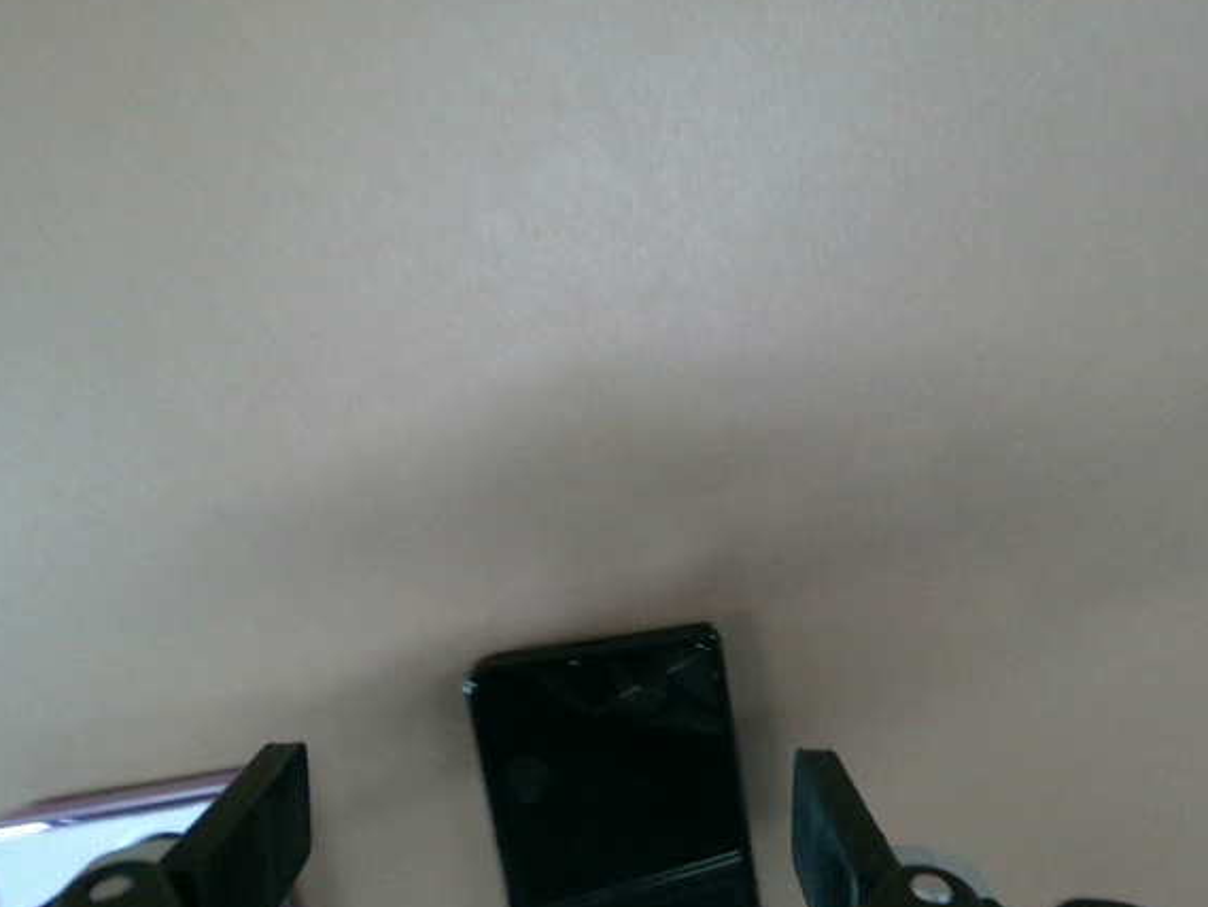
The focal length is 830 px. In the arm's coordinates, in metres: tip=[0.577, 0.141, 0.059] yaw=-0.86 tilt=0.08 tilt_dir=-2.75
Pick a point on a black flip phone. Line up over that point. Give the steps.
Black flip phone: at (606, 738)
Spot straight below the gripper: (573, 646)
Offset right in the image ≈ 0.008 m
Offset up in the image ≈ -0.024 m
Image right, in the arm's axes = (cos(yaw), sin(yaw)) = (cos(-0.86), sin(-0.86)) = (0.652, -0.758)
Image up, in the arm's axes = (-sin(yaw), cos(yaw)) = (0.758, 0.652)
Move = offset right * image right + offset up * image up = 0.008 * (0.652, -0.758) + (-0.024) * (0.758, 0.652) = (-0.013, -0.022) m
Goal = tip + move = (0.577, 0.141) + (-0.013, -0.022) = (0.564, 0.119) m
Distance to move = sqrt((-0.013)^2 + (-0.022)^2) = 0.026 m
Already lined up (within 0.02 m)? 0.026 >= 0.02, so no
